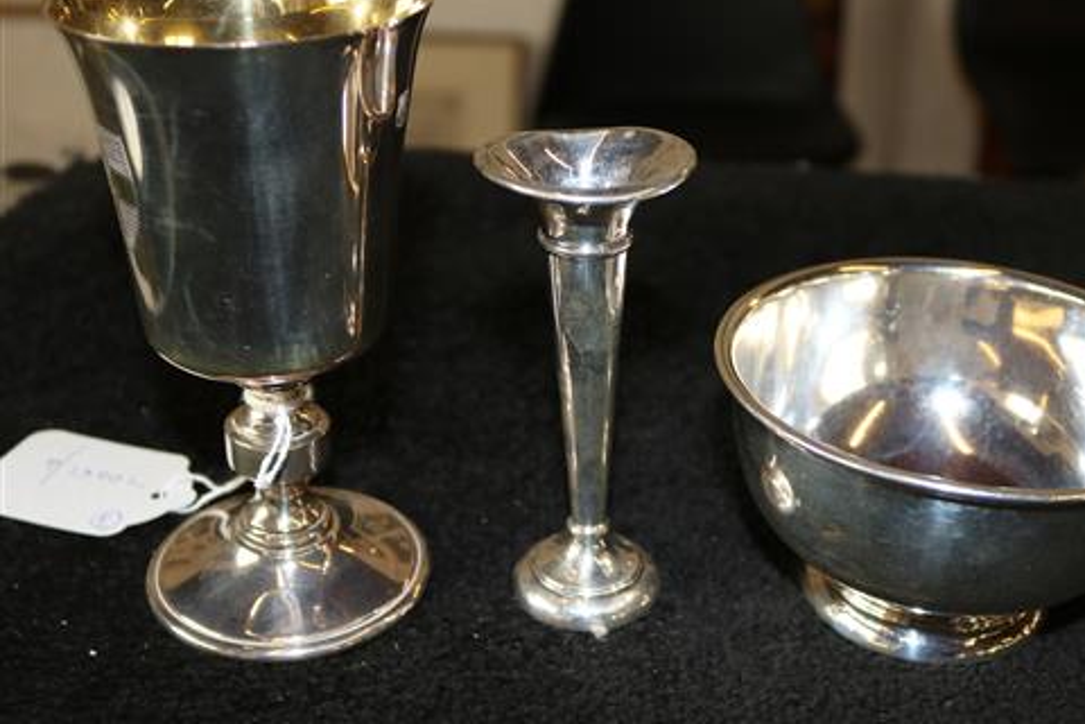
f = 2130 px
How long would the goblet circular foot near (288, 578) be if I held it up to a ruler?
Answer:
6.5 cm
Depth estimate for the goblet circular foot near (288, 578), please.
Answer:
48.9 cm
What is the Euclidean distance between the goblet circular foot near (288, 578) and the circular silver bowl near (952, 444)?
Answer:
16.6 cm
Compute the depth of the circular silver bowl near (952, 444) in camera coordinates.
Answer:
53.0 cm
